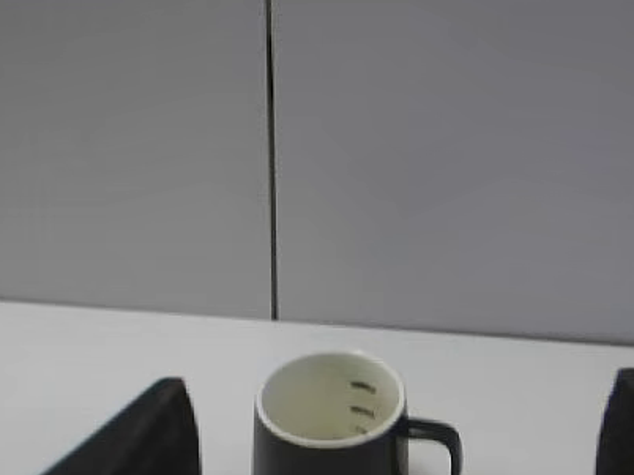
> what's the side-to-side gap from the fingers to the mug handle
2.4 cm right
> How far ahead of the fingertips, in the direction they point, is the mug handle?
23.7 cm
